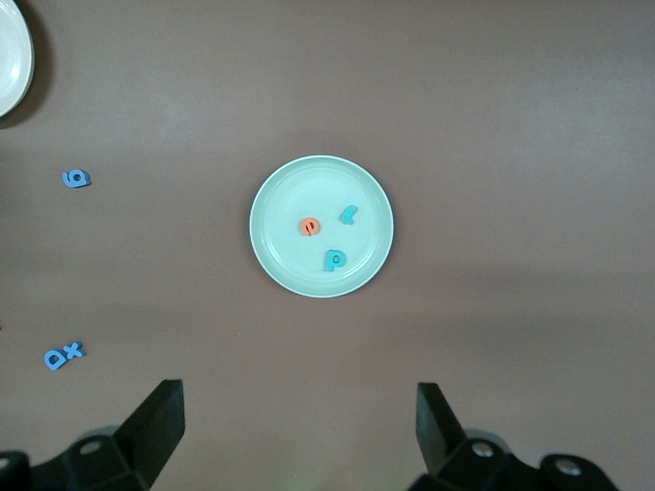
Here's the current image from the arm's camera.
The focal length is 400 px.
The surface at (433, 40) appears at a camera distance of 522 mm.
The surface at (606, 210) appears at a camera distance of 553 mm.
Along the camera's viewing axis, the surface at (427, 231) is 568 mm out.
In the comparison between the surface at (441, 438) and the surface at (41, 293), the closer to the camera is the surface at (441, 438).
